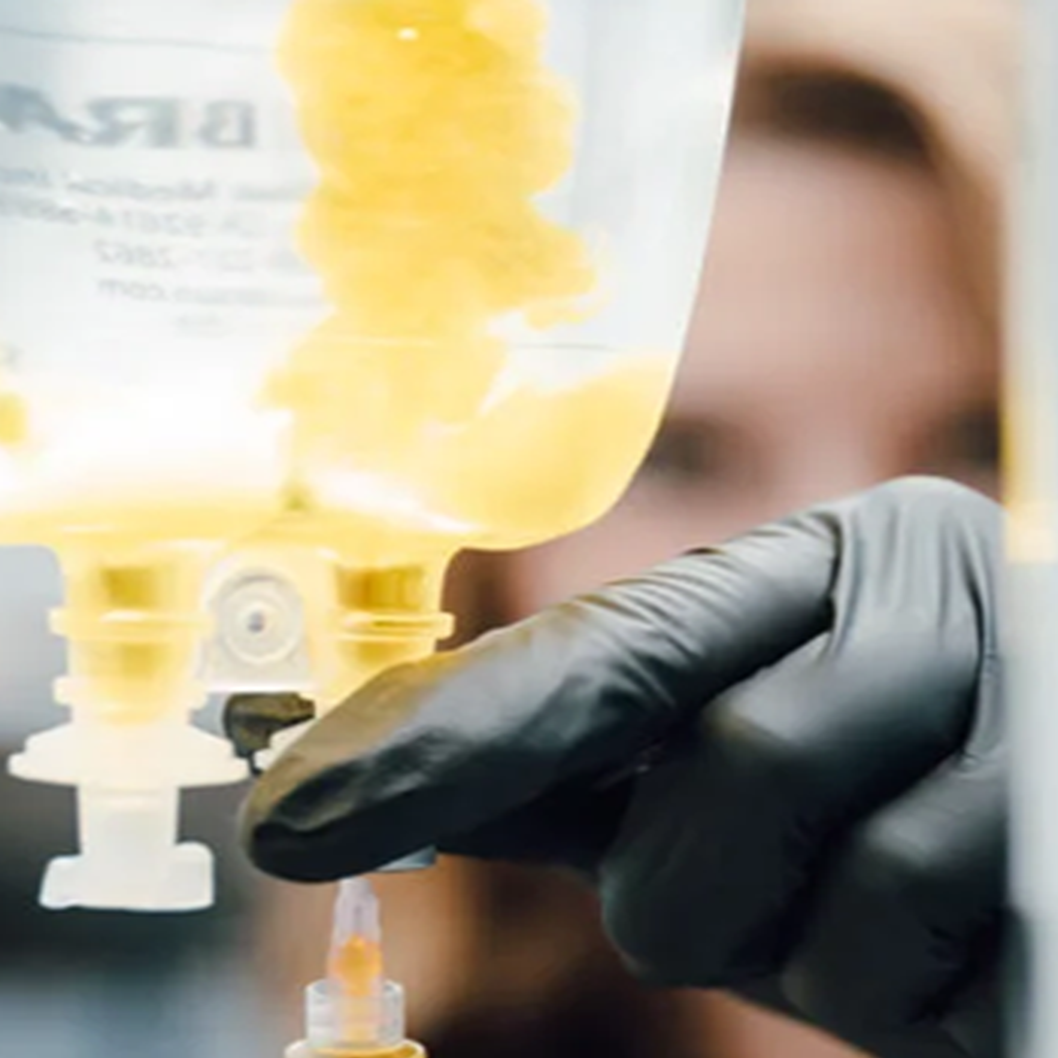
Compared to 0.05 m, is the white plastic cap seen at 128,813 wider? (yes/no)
No
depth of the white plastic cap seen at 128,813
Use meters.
About 0.366 m
